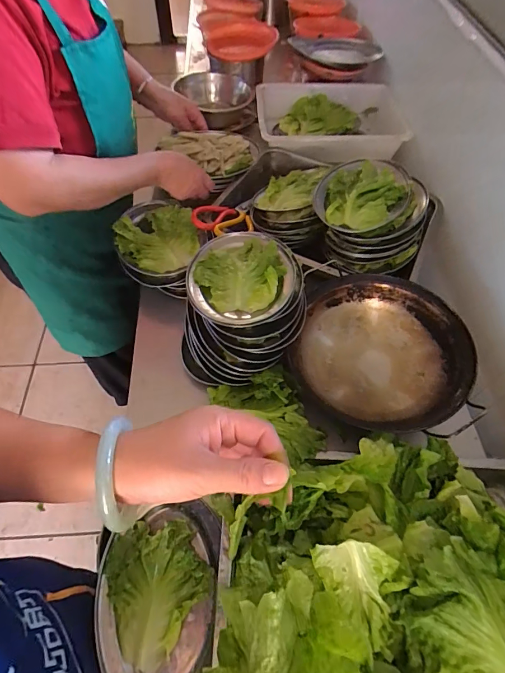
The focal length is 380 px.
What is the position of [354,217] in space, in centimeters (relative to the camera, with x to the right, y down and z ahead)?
(16.5, -19.4, 61.4)

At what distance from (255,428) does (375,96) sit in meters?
1.02

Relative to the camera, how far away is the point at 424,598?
14.39 inches

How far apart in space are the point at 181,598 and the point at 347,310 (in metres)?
0.46

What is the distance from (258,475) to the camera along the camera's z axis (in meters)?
0.26

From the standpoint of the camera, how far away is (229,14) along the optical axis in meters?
1.07

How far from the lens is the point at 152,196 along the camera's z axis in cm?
70.7

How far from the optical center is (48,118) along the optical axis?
1.606 feet

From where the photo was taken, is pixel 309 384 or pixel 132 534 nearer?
pixel 132 534

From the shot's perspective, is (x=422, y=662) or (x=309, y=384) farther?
(x=309, y=384)

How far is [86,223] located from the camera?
73.9 centimetres

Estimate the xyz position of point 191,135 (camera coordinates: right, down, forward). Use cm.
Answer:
(-13.3, -43.7, 81.9)

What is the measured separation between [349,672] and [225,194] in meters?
0.75

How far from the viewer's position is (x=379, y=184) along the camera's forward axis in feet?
2.07

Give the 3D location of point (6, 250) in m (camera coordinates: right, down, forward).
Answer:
(-0.459, -0.160, 0.704)

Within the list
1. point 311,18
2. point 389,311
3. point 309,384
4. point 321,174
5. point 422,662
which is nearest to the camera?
point 422,662

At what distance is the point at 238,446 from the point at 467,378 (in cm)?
36.8

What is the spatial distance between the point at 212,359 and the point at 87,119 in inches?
15.64

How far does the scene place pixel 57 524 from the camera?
4.034 ft

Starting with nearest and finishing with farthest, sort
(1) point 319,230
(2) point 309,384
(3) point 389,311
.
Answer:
(2) point 309,384, (3) point 389,311, (1) point 319,230

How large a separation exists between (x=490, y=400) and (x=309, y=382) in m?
0.54

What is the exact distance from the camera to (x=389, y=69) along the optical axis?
1015 mm

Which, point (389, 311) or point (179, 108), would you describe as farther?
point (179, 108)
